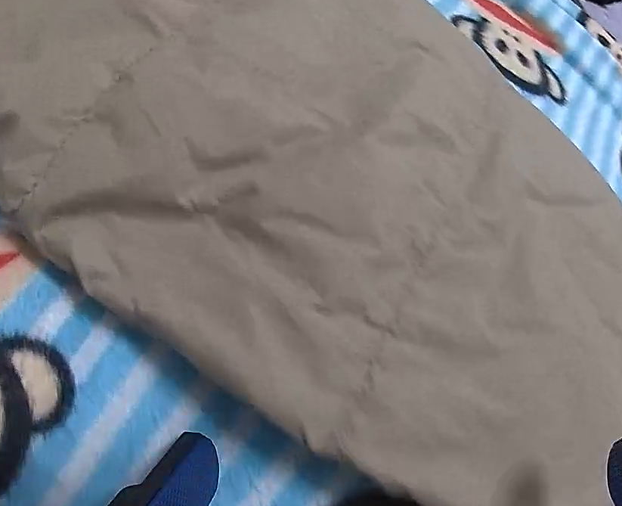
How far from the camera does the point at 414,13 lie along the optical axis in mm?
147

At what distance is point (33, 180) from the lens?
9.9 centimetres

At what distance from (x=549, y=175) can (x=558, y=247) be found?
0.028m

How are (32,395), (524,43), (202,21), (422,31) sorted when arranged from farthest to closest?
(524,43) → (422,31) → (202,21) → (32,395)

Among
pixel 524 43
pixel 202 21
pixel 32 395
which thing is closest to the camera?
pixel 32 395

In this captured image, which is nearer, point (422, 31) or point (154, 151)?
point (154, 151)

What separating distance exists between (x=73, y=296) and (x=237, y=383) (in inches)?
1.88

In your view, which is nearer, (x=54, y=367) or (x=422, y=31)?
(x=54, y=367)

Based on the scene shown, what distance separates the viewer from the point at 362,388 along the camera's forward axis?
104 millimetres

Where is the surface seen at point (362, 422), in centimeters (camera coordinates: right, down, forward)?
(1.1, 3.9, 10.2)

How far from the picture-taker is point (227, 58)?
11.4 centimetres

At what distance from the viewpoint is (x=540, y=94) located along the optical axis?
0.200m

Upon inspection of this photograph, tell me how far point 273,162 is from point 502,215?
69 millimetres

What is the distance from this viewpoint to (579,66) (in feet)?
0.752

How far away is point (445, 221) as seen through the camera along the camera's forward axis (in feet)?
0.396

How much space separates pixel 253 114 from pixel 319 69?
25 millimetres

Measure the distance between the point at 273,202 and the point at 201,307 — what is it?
0.096ft

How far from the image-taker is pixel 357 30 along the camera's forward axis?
131mm

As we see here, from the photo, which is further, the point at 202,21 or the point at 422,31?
the point at 422,31

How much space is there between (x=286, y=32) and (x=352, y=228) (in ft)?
0.199

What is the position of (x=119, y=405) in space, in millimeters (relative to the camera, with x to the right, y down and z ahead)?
(-47, 34, 101)

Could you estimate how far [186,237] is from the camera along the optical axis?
0.348 ft

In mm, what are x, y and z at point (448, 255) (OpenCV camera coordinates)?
(36, 0, 118)
